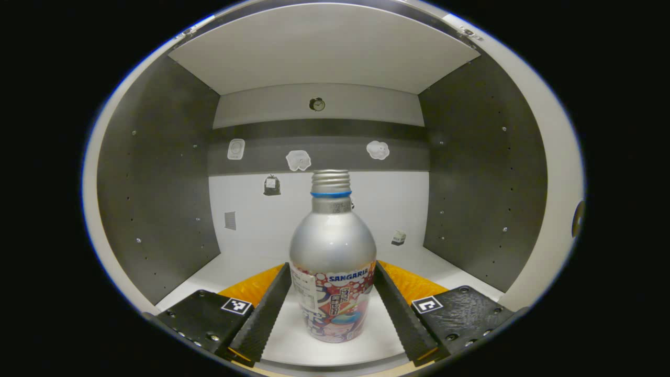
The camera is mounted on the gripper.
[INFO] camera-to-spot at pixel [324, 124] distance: 30.6 centimetres
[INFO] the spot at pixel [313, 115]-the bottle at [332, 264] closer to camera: the bottle at [332, 264]
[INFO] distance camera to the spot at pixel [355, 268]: 9.4 centimetres
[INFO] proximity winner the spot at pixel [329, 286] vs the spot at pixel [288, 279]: the spot at pixel [329, 286]
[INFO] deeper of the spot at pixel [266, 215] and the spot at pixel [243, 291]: the spot at pixel [266, 215]
